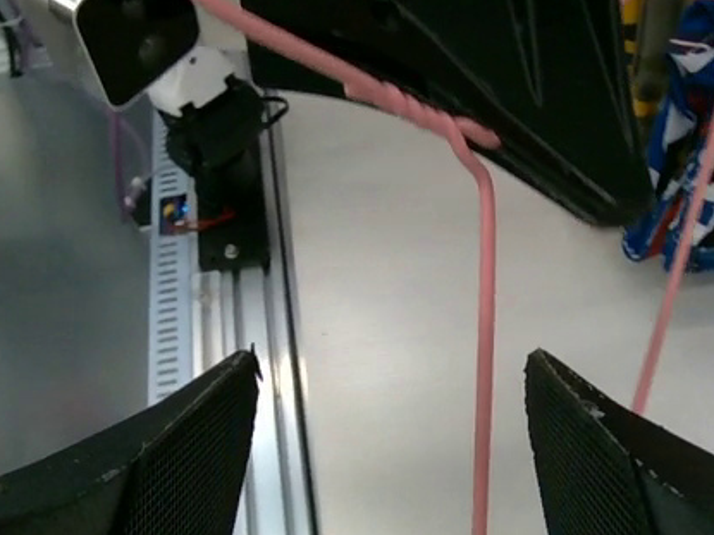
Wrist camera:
Quick one: depth of the spot at <683, 339>?
about 0.583 m
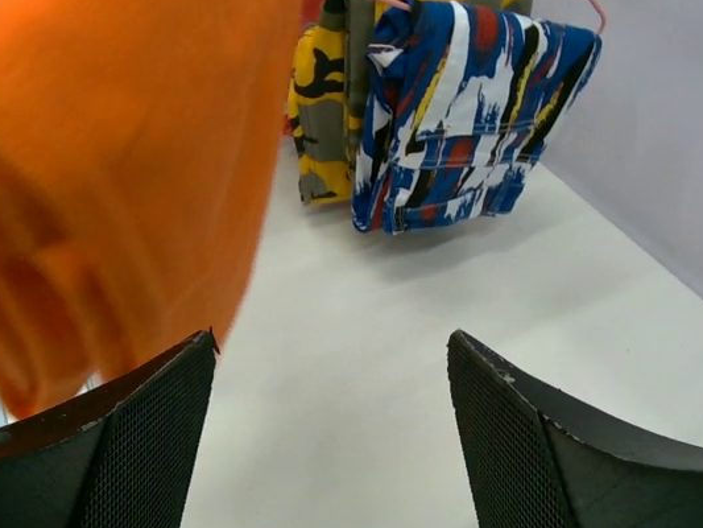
Quick one: depth of the spot at <476, 122>?
about 0.516 m
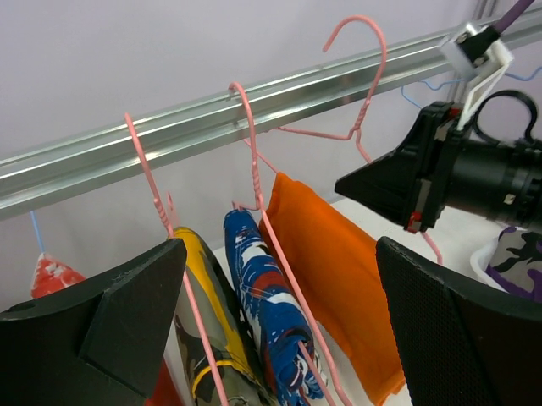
Quick one: depth of the spot at <255, 346>?
about 0.396 m
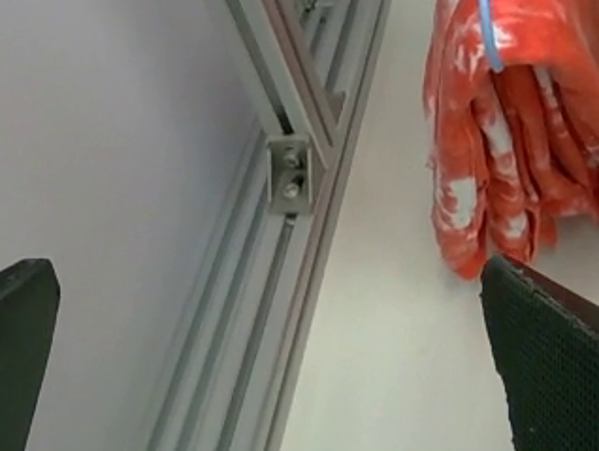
Quick one: depth of the spot at <345, 72>?
about 0.632 m
